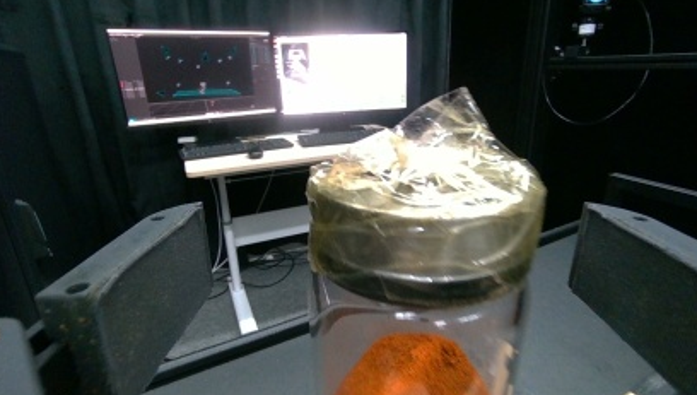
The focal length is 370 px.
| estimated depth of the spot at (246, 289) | 2.05 m |
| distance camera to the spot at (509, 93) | 1.25 m |
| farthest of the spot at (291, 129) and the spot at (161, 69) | the spot at (291, 129) |
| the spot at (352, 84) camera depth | 1.95 m |
